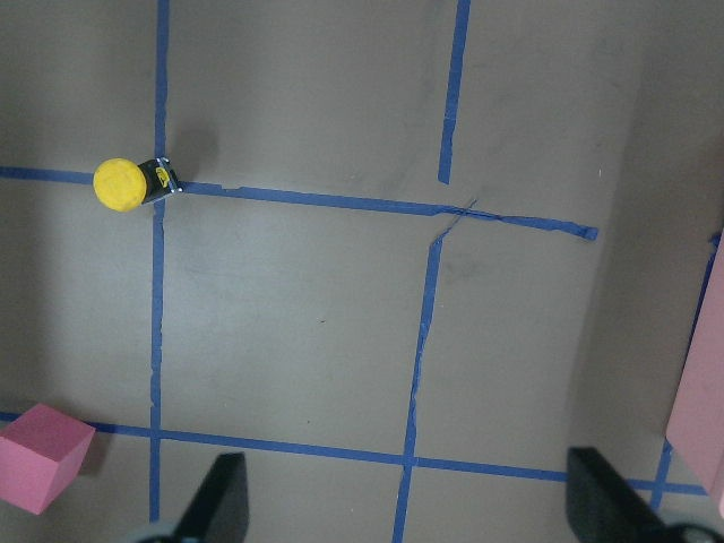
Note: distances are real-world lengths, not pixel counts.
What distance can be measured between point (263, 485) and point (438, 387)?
19.4 centimetres

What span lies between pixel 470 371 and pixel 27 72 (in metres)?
0.46

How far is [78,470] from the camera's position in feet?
1.64

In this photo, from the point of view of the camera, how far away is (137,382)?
1.604ft

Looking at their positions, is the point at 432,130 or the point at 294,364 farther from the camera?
the point at 294,364

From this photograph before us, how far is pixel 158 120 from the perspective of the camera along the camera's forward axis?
0.44 metres

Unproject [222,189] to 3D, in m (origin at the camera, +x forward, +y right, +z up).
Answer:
(0.453, -0.122, 0.072)

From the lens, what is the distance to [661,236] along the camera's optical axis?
0.44 meters

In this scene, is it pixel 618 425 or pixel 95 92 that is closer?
pixel 95 92

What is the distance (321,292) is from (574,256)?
22.0 cm

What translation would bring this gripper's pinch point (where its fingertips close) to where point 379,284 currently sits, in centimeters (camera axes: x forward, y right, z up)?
(30.2, 0.2, 4.8)

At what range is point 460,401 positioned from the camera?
0.48m

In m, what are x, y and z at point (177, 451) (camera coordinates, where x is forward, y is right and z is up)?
(0.500, -0.178, -0.170)

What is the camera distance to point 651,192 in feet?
1.44

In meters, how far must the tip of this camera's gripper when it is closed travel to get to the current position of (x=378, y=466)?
0.36

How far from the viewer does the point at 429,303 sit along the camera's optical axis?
464 millimetres

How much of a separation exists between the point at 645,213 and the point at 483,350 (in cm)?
17.9

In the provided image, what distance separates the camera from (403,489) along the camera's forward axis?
19.57 inches

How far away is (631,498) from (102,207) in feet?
1.52

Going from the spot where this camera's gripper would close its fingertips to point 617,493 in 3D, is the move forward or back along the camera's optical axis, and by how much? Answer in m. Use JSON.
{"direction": "back", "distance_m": 0.042}

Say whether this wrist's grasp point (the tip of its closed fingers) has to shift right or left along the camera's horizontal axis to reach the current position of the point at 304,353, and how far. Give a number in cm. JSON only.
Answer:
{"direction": "left", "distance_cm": 6.5}

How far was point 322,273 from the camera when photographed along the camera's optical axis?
0.46 m

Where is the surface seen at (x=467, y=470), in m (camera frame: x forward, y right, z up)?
(0.490, 0.097, -0.184)

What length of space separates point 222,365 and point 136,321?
0.09 m
